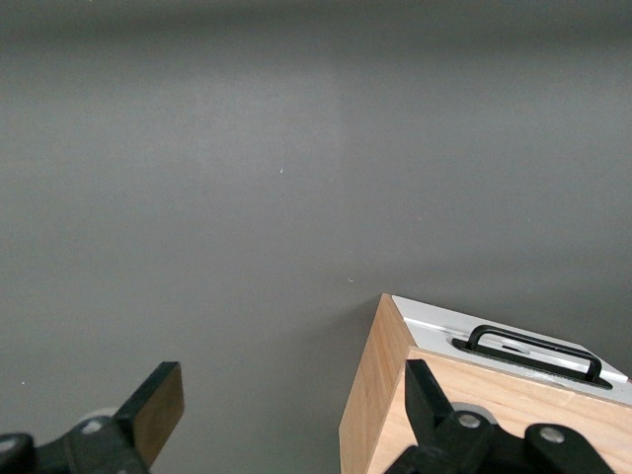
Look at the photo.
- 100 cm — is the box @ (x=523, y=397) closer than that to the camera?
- Yes
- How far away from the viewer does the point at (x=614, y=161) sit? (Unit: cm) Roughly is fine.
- 58 cm, roughly.
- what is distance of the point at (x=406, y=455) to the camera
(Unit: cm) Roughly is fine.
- That's 9 cm.
